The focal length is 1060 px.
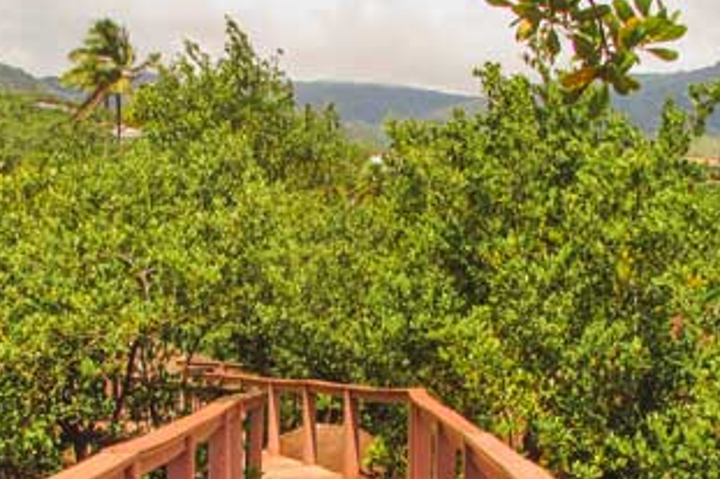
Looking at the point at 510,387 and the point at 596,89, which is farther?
the point at 510,387

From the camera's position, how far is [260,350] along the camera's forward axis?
15.7 meters

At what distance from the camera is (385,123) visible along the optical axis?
48.9 ft

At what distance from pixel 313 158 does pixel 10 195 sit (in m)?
17.3

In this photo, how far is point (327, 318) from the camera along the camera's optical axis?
14.5 metres

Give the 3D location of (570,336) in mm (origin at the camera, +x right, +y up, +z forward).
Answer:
(2010, -950, 10338)

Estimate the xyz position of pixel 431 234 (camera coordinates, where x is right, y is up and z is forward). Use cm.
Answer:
(79, 4, 1204)

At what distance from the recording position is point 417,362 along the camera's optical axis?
38.8ft

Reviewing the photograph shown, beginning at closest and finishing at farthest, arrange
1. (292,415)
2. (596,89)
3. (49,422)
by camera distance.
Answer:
1. (596,89)
2. (49,422)
3. (292,415)

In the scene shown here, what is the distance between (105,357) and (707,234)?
615cm

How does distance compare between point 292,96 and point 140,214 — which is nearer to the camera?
point 140,214

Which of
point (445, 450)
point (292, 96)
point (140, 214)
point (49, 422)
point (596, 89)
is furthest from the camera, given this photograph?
point (292, 96)

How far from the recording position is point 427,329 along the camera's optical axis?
11419mm

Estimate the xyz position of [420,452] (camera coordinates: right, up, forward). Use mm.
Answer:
(471, -1681, 8276)

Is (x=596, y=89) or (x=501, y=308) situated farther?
(x=501, y=308)

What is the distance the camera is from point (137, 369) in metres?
9.87

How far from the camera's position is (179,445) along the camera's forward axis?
4824 mm

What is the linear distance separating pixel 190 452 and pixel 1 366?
4.50 meters

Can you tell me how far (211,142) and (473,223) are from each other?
6.48 meters

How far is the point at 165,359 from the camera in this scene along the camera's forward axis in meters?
9.83

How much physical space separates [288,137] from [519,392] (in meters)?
18.8

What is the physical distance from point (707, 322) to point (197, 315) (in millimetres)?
4919

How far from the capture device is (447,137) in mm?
13438
